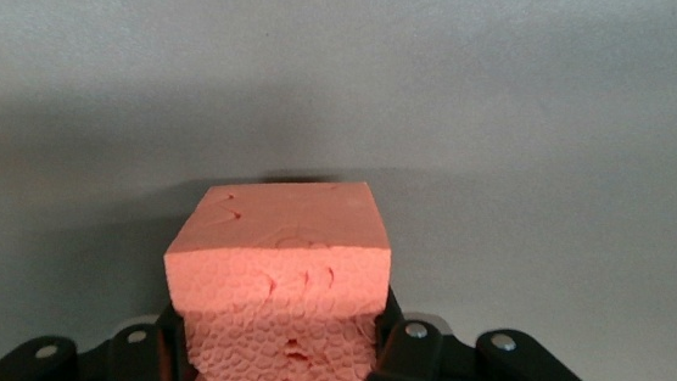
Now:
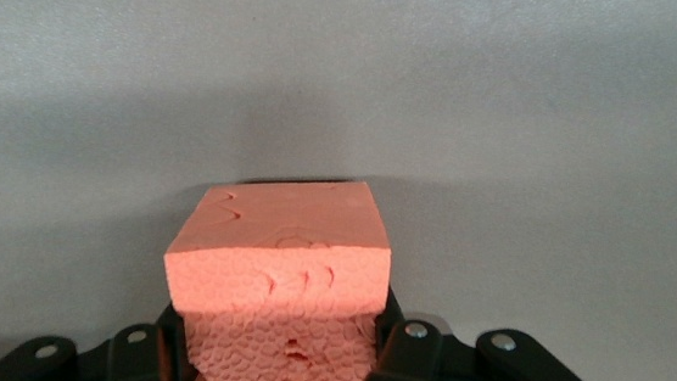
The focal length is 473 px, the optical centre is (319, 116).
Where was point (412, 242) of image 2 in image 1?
[416, 237]
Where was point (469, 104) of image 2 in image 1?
[467, 108]
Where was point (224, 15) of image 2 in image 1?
[240, 31]
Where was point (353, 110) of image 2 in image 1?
[360, 116]
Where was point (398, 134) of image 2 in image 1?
[402, 137]
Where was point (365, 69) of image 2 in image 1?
[371, 79]
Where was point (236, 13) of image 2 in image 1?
[251, 29]
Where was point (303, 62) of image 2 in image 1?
[313, 73]
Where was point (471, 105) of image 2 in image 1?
[469, 109]
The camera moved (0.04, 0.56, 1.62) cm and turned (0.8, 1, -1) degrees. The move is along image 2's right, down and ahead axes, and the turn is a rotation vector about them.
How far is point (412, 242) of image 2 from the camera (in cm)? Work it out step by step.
Match in image 1: (416, 237)
Lens distortion: small
Without the rotation = (416, 237) rotated by (-0.8, -1, 1) degrees = (406, 245)
Parallax in x = 406 − 412 = -6 px, too small to triangulate
Depth ≈ 19.5 cm
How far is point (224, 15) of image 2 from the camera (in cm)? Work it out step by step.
Match in image 1: (240, 31)
Lens distortion: small
Without the rotation = (240, 31) rotated by (-0.8, -1, 1) degrees = (233, 36)
Parallax in y = 36 − 15 = 21 px
Pixels from centre = 36 − 116 = -80 px
Depth = (focal length × move down − pixels from centre × move ahead) ÷ parallax = (473 × 0.56 − (-80) × 1.62) ÷ 21 = (264.88 − (-129.6)) ÷ 21 = 394.48 ÷ 21 = 18.8 cm
